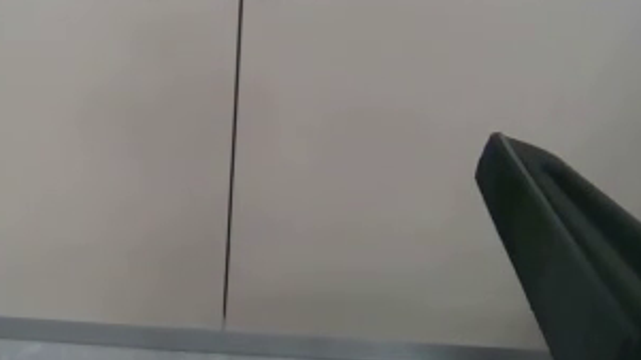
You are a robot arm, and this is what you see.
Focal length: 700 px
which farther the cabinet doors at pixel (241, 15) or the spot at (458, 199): The spot at (458, 199)
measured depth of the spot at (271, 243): 720 mm
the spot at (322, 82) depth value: 597 mm
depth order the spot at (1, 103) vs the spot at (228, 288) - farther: The spot at (228, 288)
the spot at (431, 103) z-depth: 619 mm
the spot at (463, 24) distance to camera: 572 mm
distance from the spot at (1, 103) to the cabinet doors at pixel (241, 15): 232 mm
